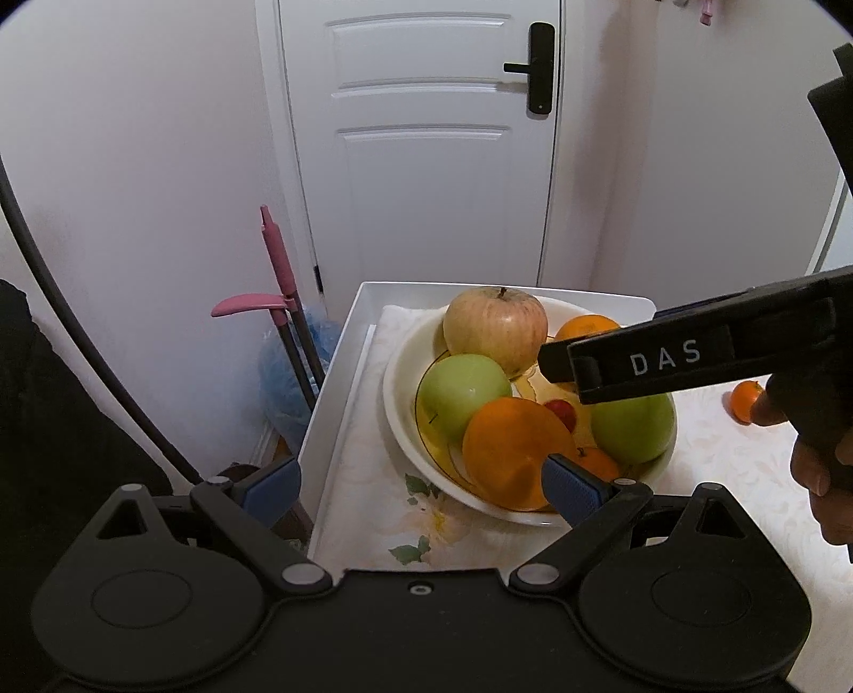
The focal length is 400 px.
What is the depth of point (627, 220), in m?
0.934
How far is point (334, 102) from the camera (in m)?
0.916
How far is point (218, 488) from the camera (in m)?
0.093
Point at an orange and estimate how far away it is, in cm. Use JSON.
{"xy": [511, 436], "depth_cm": 18.3}
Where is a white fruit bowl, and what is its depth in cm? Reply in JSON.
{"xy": [419, 349], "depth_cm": 28.8}
